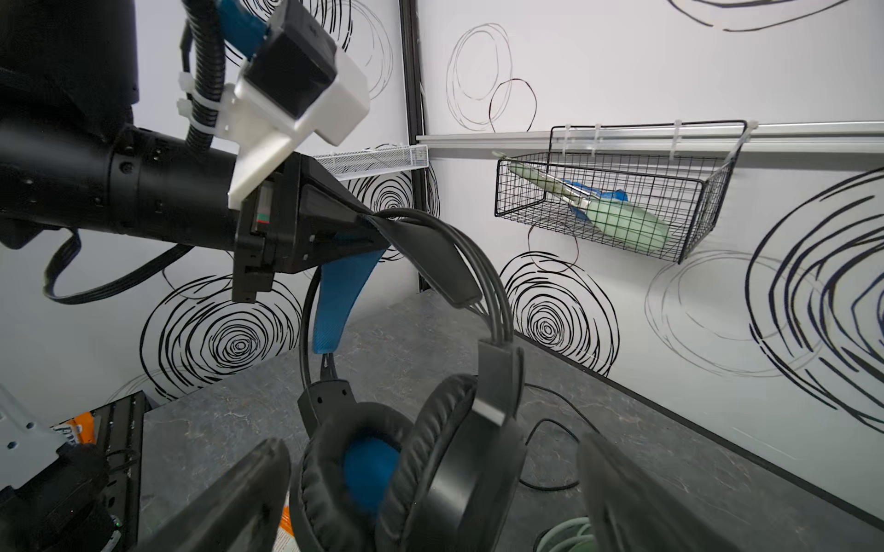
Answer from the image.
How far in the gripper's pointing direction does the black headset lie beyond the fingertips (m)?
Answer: 0.014 m along the approach axis.
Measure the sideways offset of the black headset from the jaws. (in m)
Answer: From here, 0.006 m right.
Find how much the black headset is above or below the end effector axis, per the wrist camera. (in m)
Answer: Jog 0.056 m down.
